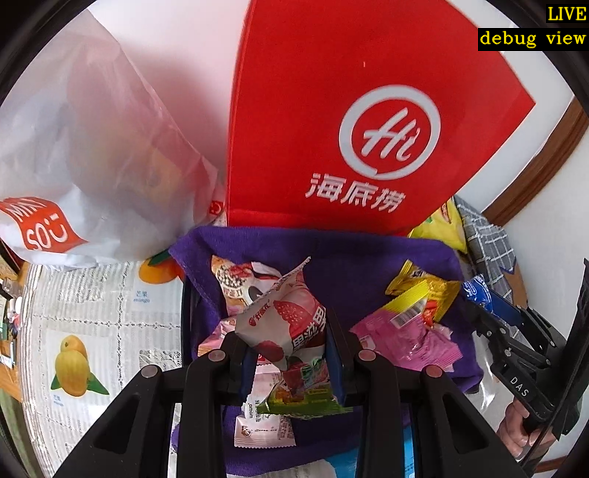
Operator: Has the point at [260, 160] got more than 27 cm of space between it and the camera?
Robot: No.
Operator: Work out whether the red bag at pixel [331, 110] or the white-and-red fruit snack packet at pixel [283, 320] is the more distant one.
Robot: red bag
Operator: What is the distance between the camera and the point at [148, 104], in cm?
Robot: 11
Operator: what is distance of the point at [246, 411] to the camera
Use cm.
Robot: 14
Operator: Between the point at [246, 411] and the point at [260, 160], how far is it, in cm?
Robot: 19
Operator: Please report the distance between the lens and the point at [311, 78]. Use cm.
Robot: 10
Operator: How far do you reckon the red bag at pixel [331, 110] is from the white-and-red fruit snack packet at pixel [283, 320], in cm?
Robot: 12
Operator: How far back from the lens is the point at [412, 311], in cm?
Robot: 17
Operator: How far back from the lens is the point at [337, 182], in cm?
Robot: 18
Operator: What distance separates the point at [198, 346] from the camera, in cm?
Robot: 15
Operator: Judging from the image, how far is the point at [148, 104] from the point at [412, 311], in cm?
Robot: 27
